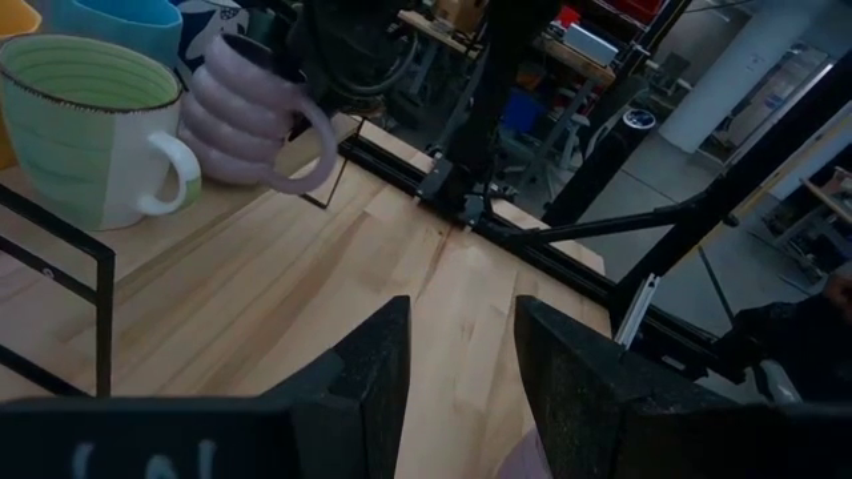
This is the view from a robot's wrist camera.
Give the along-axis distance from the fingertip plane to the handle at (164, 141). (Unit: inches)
6.5 inches
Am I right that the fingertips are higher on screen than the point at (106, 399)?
yes
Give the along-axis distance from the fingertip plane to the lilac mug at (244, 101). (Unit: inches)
9.5 inches
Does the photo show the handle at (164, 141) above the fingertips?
yes
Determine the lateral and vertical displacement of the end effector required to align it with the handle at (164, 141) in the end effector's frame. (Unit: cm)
16.9 centimetres to the left; 2.5 centimetres up
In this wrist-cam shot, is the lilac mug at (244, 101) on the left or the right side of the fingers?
left
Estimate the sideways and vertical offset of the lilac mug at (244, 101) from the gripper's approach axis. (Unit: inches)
5.9 inches to the left; 1.8 inches up
